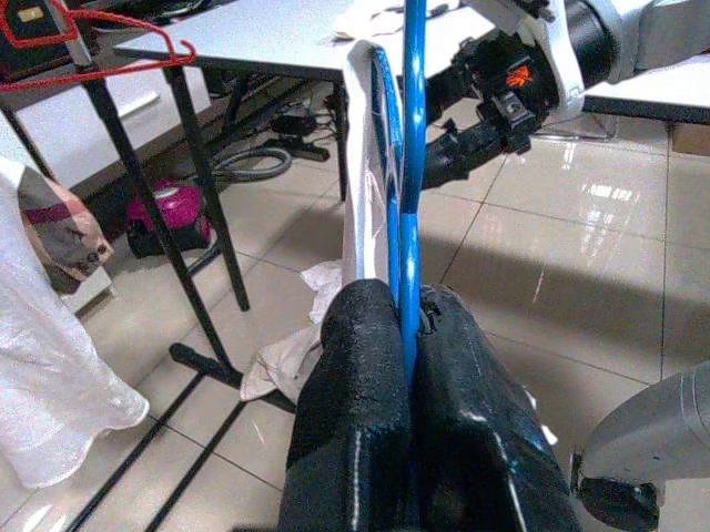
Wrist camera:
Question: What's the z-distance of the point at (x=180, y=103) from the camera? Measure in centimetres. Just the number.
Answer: 81.1

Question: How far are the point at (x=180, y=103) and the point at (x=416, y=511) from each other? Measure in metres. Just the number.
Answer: 0.883

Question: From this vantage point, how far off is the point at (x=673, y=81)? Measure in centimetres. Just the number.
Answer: 48.0

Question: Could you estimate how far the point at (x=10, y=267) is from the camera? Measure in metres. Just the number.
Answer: 0.467

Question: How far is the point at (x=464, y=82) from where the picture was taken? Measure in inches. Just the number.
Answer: 10.3

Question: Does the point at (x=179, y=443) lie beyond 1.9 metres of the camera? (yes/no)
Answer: No

